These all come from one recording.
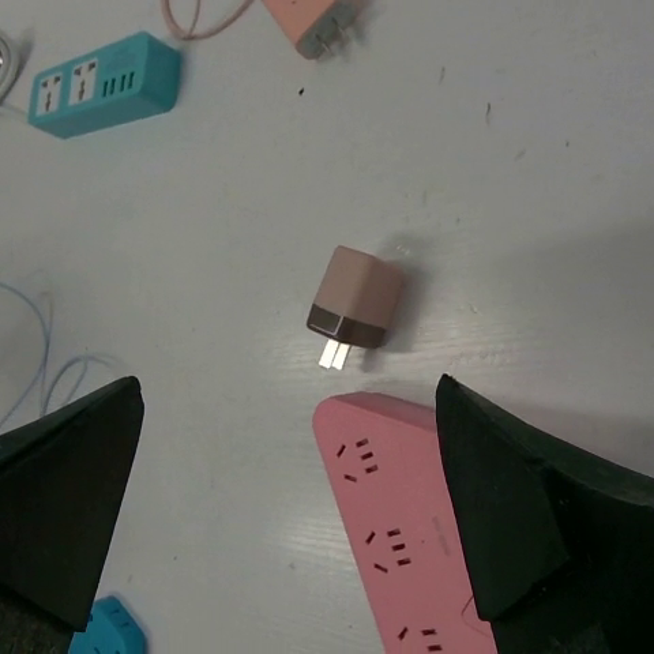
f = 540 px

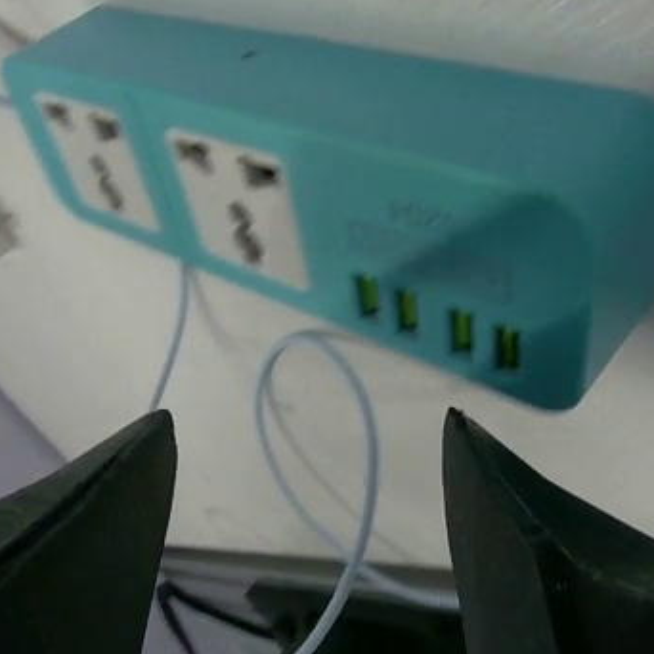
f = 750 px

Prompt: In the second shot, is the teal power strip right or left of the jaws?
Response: right

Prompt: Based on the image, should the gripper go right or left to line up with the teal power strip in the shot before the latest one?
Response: left

